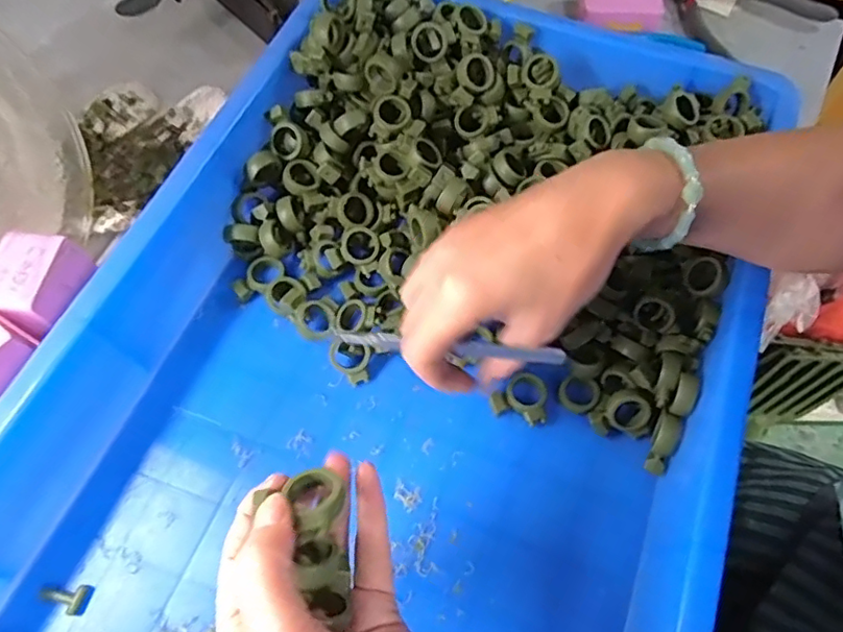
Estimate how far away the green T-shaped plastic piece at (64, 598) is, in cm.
33.0
